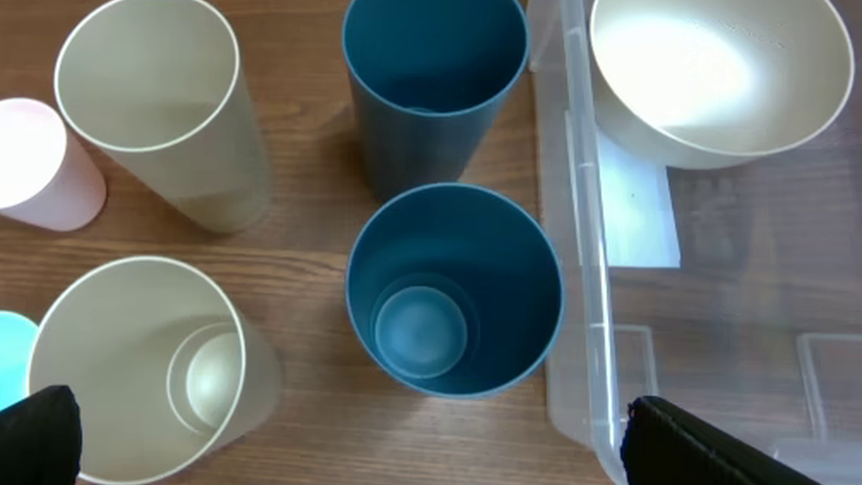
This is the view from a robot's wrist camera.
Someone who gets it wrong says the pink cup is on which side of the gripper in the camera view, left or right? right
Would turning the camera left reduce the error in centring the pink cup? yes
